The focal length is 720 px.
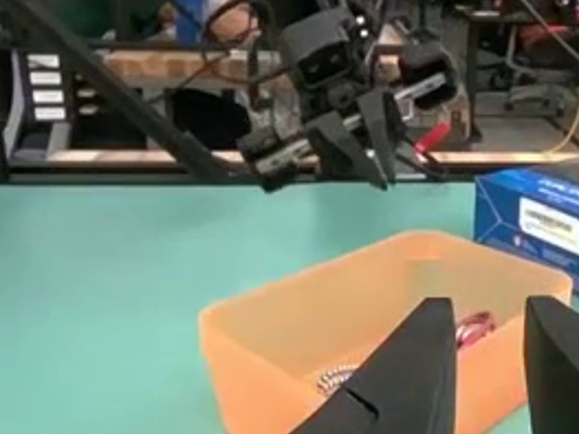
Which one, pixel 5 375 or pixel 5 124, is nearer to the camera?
pixel 5 375

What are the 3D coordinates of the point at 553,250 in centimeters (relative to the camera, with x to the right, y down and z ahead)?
(20.4, 2.5, 52.5)

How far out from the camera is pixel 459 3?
4142 millimetres

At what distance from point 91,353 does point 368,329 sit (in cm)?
17.4

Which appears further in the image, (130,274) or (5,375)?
(130,274)

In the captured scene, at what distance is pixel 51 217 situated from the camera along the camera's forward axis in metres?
0.729

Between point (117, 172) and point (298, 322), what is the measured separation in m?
0.465

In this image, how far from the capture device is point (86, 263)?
616 millimetres

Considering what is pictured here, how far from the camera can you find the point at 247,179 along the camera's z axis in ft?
2.600

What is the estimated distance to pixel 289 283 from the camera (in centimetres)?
40.9

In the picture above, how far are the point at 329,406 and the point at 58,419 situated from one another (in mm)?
376

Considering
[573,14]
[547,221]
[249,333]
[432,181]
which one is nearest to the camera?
[249,333]

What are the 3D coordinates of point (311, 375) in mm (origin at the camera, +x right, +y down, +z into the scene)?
(15, 94, 430)

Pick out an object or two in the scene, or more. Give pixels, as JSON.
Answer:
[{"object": "tray", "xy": [359, 357]}]

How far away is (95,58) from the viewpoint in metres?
0.759

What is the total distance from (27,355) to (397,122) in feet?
1.018

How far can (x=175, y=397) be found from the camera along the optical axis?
1.391 feet

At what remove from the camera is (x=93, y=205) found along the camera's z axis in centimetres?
75.1
